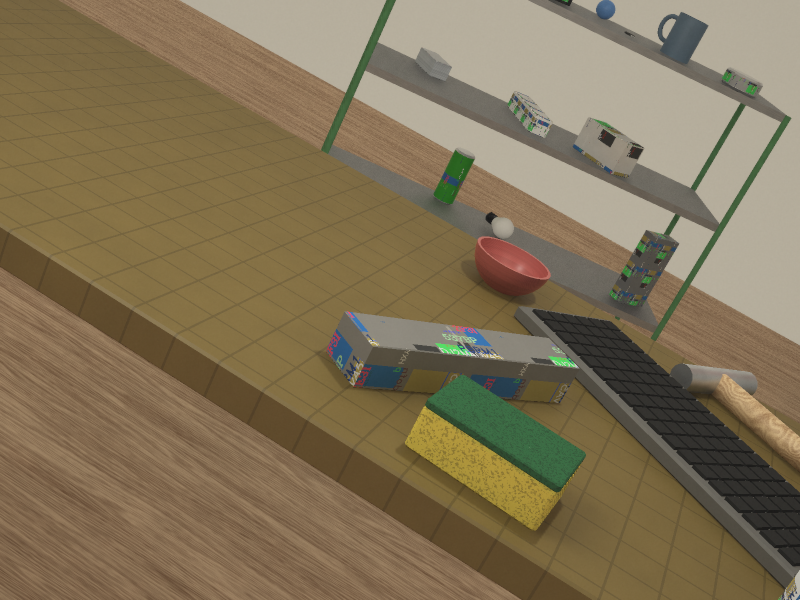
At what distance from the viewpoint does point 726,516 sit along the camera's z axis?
32.22 inches

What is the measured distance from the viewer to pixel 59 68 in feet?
3.56

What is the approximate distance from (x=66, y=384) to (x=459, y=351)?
1680 mm

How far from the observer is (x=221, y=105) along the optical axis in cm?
121.4

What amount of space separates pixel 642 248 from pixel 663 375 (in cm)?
152.8

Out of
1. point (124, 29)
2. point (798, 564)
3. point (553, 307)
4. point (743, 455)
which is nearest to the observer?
point (798, 564)

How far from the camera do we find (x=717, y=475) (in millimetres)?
862

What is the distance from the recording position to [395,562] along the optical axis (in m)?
2.25

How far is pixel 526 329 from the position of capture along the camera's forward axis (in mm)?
1011

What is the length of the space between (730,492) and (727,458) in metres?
0.06

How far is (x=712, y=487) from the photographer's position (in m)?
0.84

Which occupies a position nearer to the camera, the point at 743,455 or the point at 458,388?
the point at 458,388

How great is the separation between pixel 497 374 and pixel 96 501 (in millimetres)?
1379

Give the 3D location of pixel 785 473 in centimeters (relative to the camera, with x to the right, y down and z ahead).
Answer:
(34.9, 15.7, 97.7)

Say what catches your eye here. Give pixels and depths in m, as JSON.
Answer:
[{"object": "bowl", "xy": [503, 274], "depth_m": 1.041}, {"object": "hammer", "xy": [741, 404], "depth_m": 1.036}]

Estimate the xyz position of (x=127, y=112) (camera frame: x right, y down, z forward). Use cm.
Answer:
(-26.7, -18.4, 105.7)

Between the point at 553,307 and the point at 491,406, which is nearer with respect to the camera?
the point at 491,406

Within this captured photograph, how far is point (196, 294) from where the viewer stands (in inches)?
30.71
